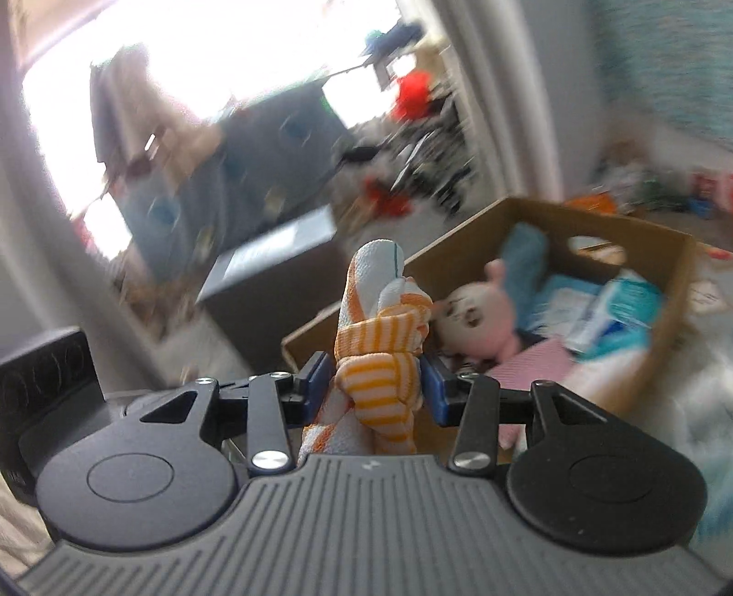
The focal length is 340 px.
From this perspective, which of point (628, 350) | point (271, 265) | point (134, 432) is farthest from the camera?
point (271, 265)

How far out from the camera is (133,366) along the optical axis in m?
1.133

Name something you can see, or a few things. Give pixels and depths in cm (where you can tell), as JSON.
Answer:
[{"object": "brown cardboard box", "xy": [669, 293]}, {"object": "rolled cloth", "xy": [380, 366], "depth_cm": 11.7}, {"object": "plush doll", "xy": [472, 321], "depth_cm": 36.0}]

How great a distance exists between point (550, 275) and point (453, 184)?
1.470 meters

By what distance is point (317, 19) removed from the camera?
2.051m

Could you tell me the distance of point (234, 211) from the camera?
7.120 feet

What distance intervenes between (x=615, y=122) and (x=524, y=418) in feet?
6.436

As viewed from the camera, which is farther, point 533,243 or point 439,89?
point 439,89

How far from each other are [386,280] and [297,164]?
2280 millimetres

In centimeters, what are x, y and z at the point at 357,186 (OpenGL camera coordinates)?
(-8.6, 64.2, -226.6)

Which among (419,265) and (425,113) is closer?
(419,265)

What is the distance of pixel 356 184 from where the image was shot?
227.4cm

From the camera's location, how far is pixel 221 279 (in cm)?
116.5

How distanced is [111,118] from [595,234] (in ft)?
6.672

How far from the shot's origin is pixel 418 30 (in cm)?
167.4

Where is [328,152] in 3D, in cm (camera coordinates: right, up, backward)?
(-29.0, 89.8, -226.8)

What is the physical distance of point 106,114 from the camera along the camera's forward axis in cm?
122.7

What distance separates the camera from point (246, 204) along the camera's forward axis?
2.182 m
